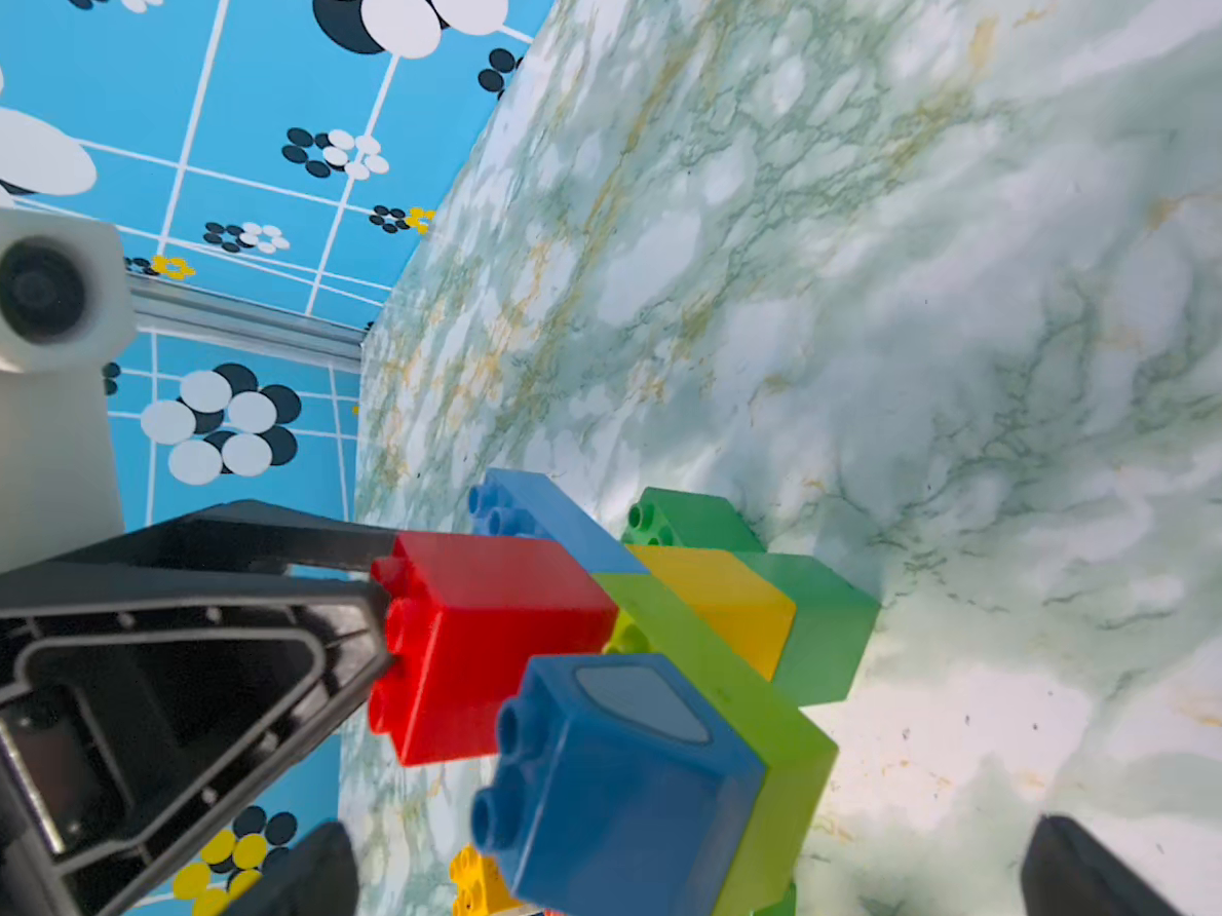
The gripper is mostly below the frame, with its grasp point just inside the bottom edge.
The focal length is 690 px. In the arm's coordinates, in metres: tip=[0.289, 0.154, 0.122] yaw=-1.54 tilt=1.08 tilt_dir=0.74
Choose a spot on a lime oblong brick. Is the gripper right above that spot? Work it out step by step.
Lime oblong brick: pixel (794, 748)
Going straight down, the gripper lands at: (1048, 784)
Offset right in the picture ≈ -0.003 m
Offset up in the picture ≈ 0.011 m
Picture right, in the arm's axes = (cos(yaw), sin(yaw)) = (cos(-1.54), sin(-1.54)) = (0.031, -1.000)
Picture up, in the arm's axes = (-sin(yaw), cos(yaw)) = (1.000, 0.031)
Move = offset right × picture right + offset up × picture up = -0.003 × (0.031, -1.000) + 0.011 × (1.000, 0.031) = (0.011, 0.003) m
New position = tip + move = (0.289, 0.154) + (0.011, 0.003) = (0.300, 0.157) m
Length of the move = √(0.011² + 0.003²) = 0.011 m
Lined up (within 0.02 m)? 0.011 < 0.02, so yes
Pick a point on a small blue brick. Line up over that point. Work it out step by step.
Small blue brick: pixel (609, 816)
Going straight down, the gripper lands at: (1048, 784)
Offset right in the picture ≈ -0.014 m
Offset up in the picture ≈ 0.002 m
Picture right, in the arm's axes = (cos(yaw), sin(yaw)) = (cos(-1.54), sin(-1.54)) = (0.031, -1.000)
Picture up, in the arm's axes = (-sin(yaw), cos(yaw)) = (1.000, 0.031)
Move = offset right × picture right + offset up × picture up = -0.014 × (0.031, -1.000) + 0.002 × (1.000, 0.031) = (0.002, 0.014) m
New position = tip + move = (0.289, 0.154) + (0.002, 0.014) = (0.291, 0.168) m
Length of the move = √(0.002² + 0.014²) = 0.014 m
Lined up already (within 0.02 m)? 0.014 < 0.02, so yes
